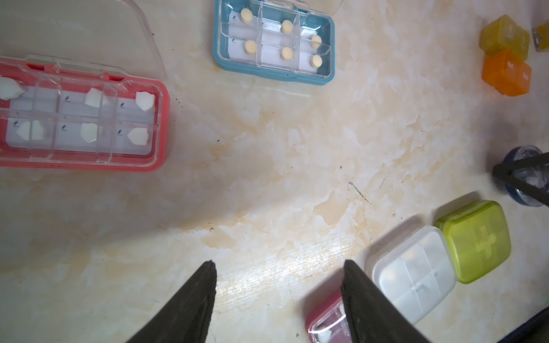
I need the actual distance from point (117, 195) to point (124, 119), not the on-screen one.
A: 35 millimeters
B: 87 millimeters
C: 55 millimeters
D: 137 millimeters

C

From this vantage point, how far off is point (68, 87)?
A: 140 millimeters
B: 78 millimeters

A

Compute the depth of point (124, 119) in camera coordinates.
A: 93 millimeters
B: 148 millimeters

B

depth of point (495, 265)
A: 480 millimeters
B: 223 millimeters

B

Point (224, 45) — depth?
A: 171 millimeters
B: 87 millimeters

A

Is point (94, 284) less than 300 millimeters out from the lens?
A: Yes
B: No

A

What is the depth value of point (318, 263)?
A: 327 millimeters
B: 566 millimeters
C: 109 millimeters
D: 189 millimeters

D

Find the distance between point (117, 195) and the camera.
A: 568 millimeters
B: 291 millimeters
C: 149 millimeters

C

